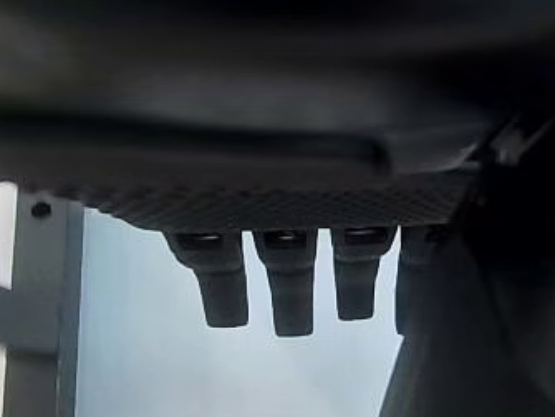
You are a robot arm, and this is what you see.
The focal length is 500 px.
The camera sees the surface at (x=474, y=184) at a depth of 0.060 m.
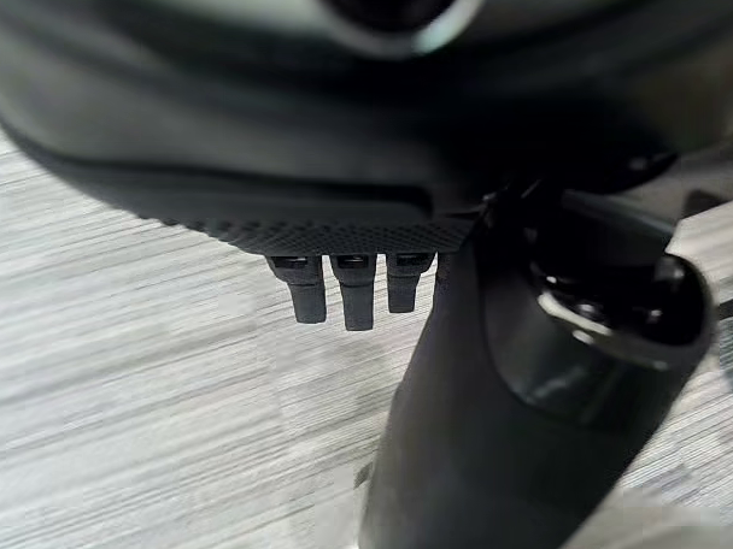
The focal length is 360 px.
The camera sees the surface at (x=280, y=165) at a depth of 0.064 m.
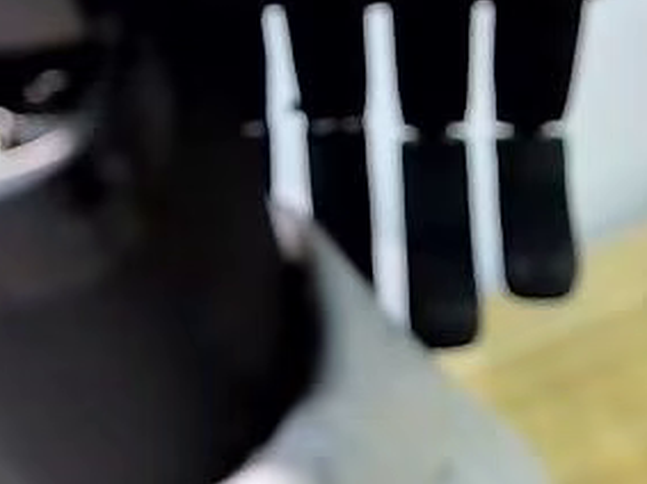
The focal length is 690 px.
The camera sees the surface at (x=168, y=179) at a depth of 0.065 m.
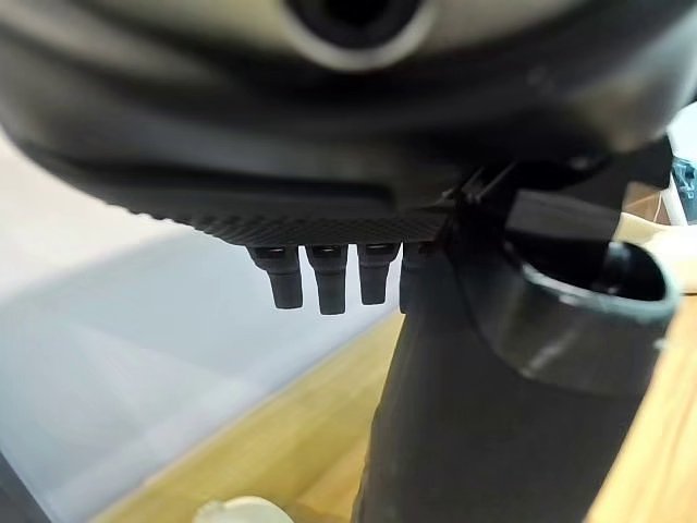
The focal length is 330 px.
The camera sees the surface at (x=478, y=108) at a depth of 0.049 m.
